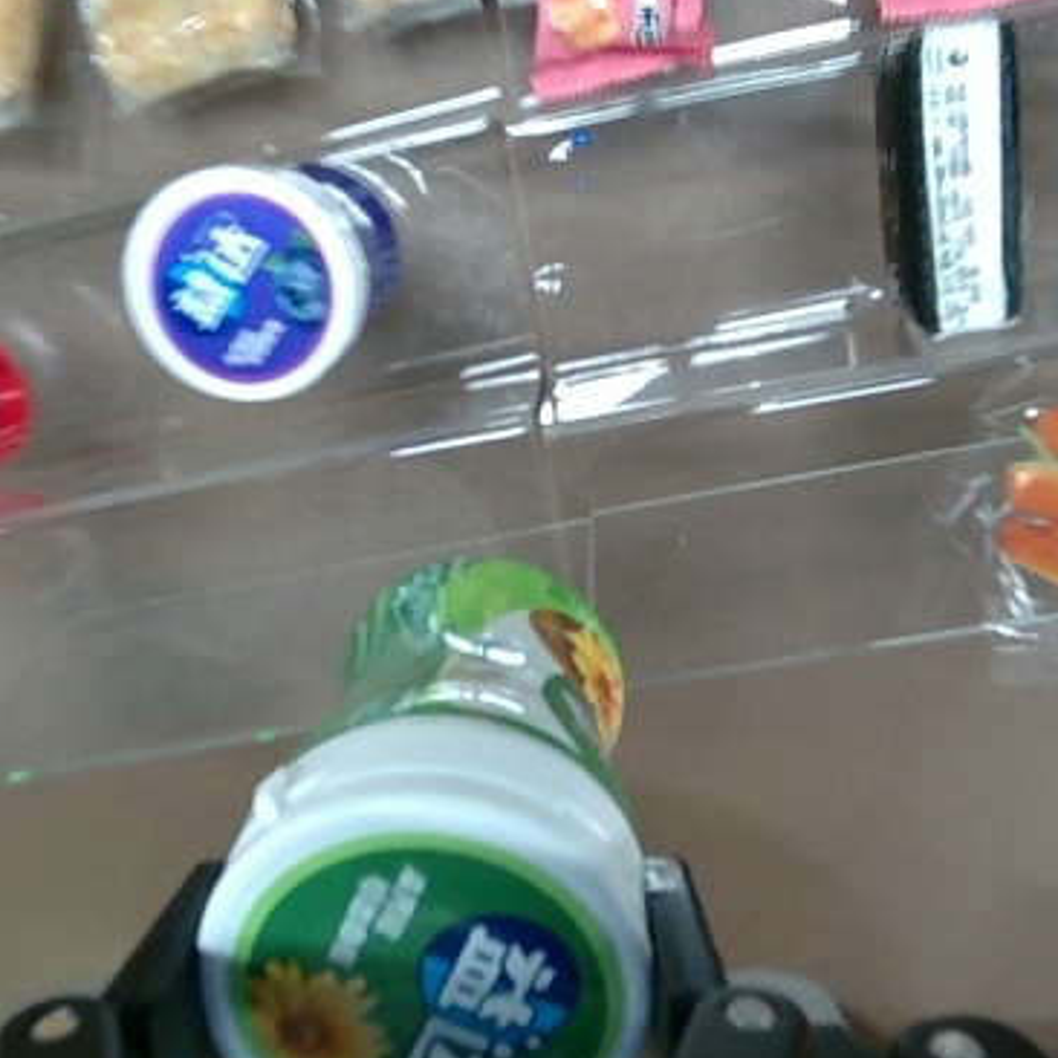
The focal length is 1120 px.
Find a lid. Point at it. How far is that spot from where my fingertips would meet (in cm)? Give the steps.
Where the fingertips would meet: at (448, 902), depth ≈ 15.5 cm
Lid: at (247, 273), depth ≈ 26.0 cm
Ahead = object depth − fingertip depth = 26.0 − 15.5 = 10.5 cm
Right of the fingertips ≈ -5.4 cm
Down from the fingertips ≈ -11.1 cm
Distance = √(ahead² + right² + down²) = √(10.5² + (-5.4)² + (-11.1)²) = 16.2 cm
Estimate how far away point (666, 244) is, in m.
0.41
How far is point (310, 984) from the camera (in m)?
0.13
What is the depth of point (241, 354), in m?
0.27
